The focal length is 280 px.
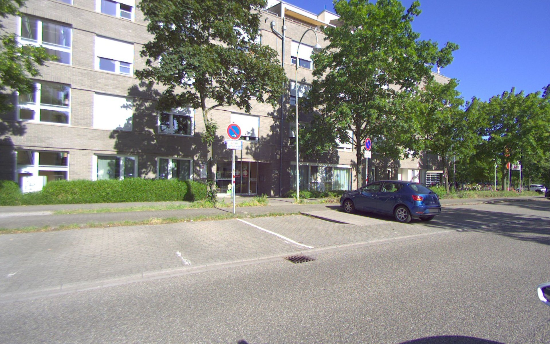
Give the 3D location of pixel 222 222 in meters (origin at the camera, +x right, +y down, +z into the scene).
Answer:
(-1.65, 1.41, 8.49)

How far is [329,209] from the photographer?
38.0ft

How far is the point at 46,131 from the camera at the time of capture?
1343 cm

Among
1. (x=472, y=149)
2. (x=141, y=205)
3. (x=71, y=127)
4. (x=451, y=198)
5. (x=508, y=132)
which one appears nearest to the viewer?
(x=141, y=205)

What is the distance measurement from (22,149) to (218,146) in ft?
33.0

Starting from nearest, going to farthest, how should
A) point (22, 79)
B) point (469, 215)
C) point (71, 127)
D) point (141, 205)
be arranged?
point (22, 79) < point (141, 205) < point (469, 215) < point (71, 127)

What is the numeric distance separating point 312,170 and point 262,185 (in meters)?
4.26

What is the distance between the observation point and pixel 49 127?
13.5 meters

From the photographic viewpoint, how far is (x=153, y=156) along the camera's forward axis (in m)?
15.9

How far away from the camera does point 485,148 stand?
82.7 ft

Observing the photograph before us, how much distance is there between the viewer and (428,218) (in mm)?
10638

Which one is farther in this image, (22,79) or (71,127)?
(71,127)

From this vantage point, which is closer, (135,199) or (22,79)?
(22,79)

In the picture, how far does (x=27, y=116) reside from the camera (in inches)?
523

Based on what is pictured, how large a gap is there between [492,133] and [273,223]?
23.7m

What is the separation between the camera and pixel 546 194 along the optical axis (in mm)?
24995

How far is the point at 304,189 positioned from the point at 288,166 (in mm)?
3123

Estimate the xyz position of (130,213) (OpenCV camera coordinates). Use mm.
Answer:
(-4681, 1208, 9014)

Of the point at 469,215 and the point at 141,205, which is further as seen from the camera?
the point at 469,215

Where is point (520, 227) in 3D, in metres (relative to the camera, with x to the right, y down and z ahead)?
(7.86, 1.66, 9.11)

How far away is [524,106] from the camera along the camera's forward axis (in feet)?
80.6

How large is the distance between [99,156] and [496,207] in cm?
2128

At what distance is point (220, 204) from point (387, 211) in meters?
6.55
